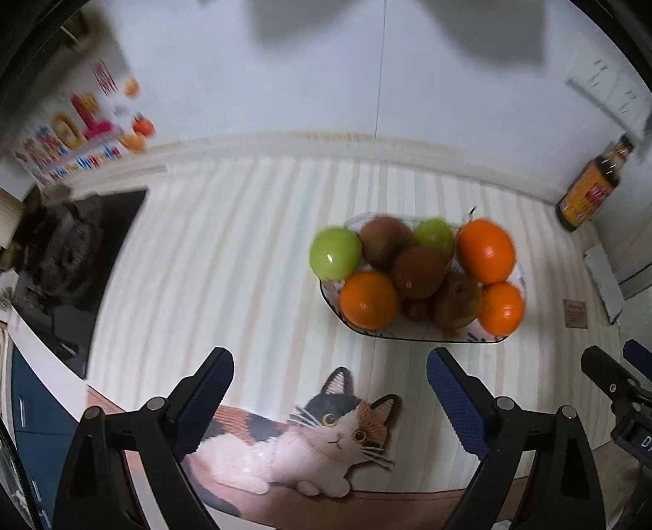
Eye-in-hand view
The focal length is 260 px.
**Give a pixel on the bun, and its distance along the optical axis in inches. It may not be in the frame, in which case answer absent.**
absent

**At what distance from the camera does the plate at pixel (x=411, y=334) appear? Answer in inches. It may not be in the frame, in which case answer absent.**
Looks like 10.7 inches.

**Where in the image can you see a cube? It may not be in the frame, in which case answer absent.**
absent

